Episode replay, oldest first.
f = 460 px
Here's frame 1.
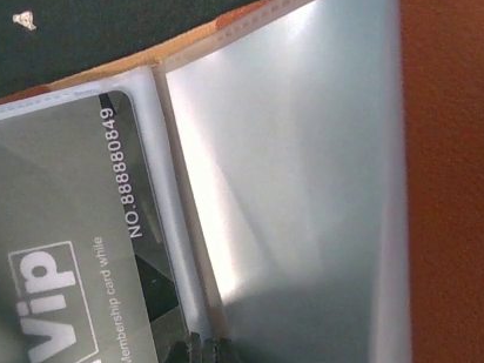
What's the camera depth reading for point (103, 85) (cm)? 9.1
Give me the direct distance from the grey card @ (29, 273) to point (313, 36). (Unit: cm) 7.4
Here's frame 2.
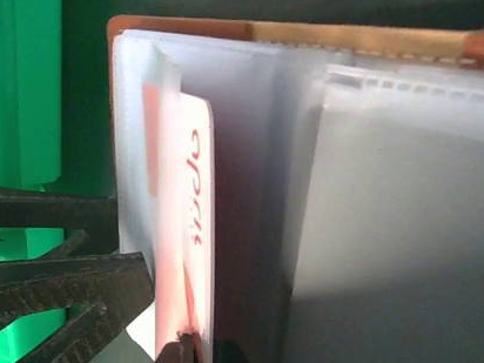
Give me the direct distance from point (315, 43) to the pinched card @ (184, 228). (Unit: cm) 4.2
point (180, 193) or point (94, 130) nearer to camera point (180, 193)
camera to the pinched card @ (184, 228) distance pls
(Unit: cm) 9.1
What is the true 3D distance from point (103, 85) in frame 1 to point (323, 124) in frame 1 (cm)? 4.4
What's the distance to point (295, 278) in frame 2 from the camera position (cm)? 7.7
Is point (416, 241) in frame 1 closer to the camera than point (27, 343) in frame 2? Yes
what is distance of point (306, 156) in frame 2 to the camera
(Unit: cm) 7.2
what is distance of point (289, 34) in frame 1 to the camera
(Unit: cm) 7.9
